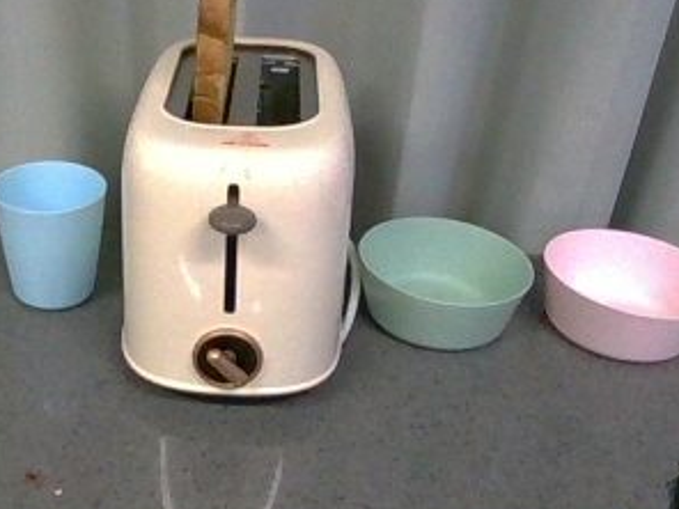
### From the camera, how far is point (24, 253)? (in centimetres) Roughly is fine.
59cm

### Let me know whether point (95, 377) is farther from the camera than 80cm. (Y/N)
N

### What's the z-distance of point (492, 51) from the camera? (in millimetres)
696mm

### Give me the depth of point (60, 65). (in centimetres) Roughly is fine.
65cm

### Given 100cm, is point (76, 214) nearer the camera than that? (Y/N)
Y

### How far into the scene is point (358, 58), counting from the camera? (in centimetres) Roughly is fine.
70cm

